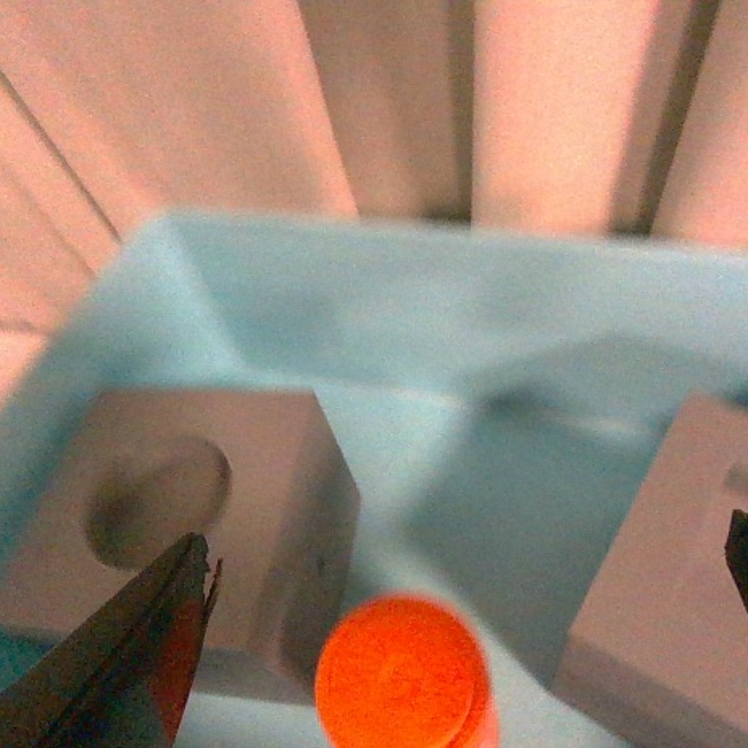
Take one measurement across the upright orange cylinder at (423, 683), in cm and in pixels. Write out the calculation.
Physical size ≈ 4.5 cm
Edge pixels: (315, 683), (490, 683)
Size in the image = 490 − 315 = 175 px
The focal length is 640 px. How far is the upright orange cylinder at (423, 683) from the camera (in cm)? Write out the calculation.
Distance from the camera = focal length × physical size / size in the image = 640 × 4.5 / 175 = 16.5 cm
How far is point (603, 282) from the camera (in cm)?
23.6
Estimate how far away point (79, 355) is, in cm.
25.0
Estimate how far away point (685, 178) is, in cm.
20.5
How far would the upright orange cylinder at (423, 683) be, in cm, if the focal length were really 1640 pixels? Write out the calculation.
Distance from the camera = focal length × physical size / size in the image = 1640 × 4.5 / 175 = 42.2 cm
